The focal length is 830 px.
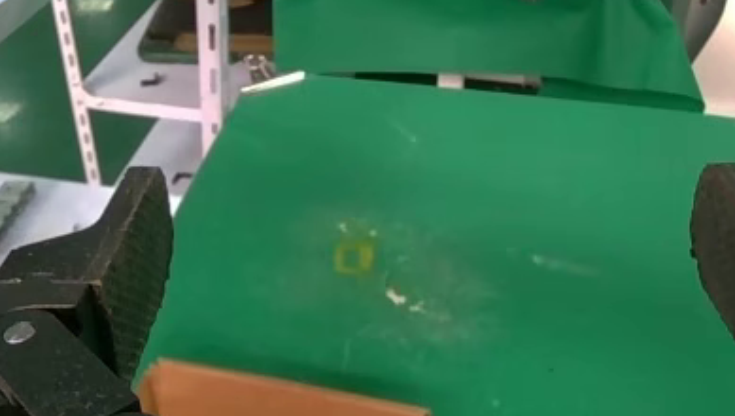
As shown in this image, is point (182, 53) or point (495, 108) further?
point (182, 53)

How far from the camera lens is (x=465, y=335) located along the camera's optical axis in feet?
2.09

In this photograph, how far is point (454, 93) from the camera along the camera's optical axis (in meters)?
0.91

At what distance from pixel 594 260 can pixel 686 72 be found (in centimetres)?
78.6

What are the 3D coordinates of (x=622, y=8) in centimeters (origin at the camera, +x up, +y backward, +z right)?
(35.0, -141.2, 44.7)

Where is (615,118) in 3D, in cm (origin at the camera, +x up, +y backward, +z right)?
(9.9, -89.1, 27.0)

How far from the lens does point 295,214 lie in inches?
29.06

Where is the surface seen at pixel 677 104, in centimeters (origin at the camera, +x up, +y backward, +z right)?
(17.3, -135.4, 51.6)

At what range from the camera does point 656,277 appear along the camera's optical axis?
0.70m

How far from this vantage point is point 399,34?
4.801ft

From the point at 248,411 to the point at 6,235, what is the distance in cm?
44.6

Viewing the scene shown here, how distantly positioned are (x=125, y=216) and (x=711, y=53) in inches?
82.92

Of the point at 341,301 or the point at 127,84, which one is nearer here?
the point at 341,301

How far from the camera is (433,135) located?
0.85 m

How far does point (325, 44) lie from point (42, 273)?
1.39 m

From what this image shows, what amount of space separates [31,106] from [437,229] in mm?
2096

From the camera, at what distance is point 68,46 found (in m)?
1.67

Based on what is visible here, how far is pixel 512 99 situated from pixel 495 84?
2.074 feet

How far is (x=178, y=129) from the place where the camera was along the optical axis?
2.15 meters

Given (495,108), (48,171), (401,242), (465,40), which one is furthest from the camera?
(48,171)

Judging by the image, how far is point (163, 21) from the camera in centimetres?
197.4

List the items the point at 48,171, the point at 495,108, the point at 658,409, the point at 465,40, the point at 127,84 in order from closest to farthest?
1. the point at 658,409
2. the point at 495,108
3. the point at 465,40
4. the point at 127,84
5. the point at 48,171

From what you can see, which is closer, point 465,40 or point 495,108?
point 495,108
